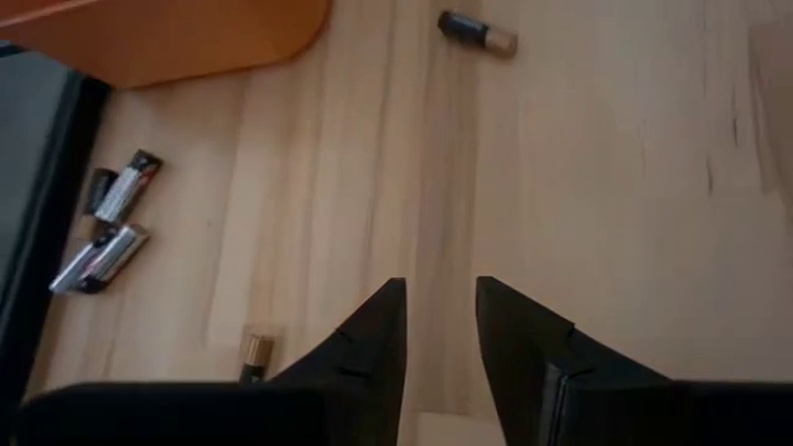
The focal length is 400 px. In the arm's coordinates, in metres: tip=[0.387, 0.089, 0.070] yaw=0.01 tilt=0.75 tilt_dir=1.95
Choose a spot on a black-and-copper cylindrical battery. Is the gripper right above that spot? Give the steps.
Black-and-copper cylindrical battery: pixel (461, 26)
Going straight down, the gripper lands at: (474, 322)
Offset right in the picture ≈ 0.005 m, after correcting for the viewing angle (in raw pixels, the point is left of the landing spot)
Offset up in the picture ≈ 0.143 m
Picture right, in the arm's axes = (cos(yaw), sin(yaw)) = (cos(0.01), sin(0.01)) = (1.000, 0.010)
Picture up, in the arm's axes = (-sin(yaw), cos(yaw)) = (-0.010, 1.000)
Move = offset right × picture right + offset up × picture up = 0.005 × (1.000, 0.010) + 0.143 × (-0.010, 1.000) = (0.004, 0.143) m
Target = tip + move = (0.387, 0.089) + (0.004, 0.143) = (0.391, 0.232) m
Distance to move = √(0.004² + 0.143²) = 0.143 m
Lined up (within 0.02 m)? 0.143 ≥ 0.02, so no
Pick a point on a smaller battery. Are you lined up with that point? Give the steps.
Smaller battery: pixel (122, 247)
Going straight down, the gripper lands at: (474, 322)
Offset right in the picture ≈ -0.205 m
Offset up in the picture ≈ 0.050 m
Picture right, in the arm's axes = (cos(yaw), sin(yaw)) = (cos(0.01), sin(0.01)) = (1.000, 0.010)
Picture up, in the arm's axes = (-sin(yaw), cos(yaw)) = (-0.010, 1.000)
Move = offset right × picture right + offset up × picture up = -0.205 × (1.000, 0.010) + 0.050 × (-0.010, 1.000) = (-0.205, 0.048) m
Target = tip + move = (0.387, 0.089) + (-0.205, 0.048) = (0.182, 0.137) m
Distance to move = √((-0.205)² + 0.048²) = 0.211 m
Lined up (within 0.02 m)? 0.211 ≥ 0.02, so no
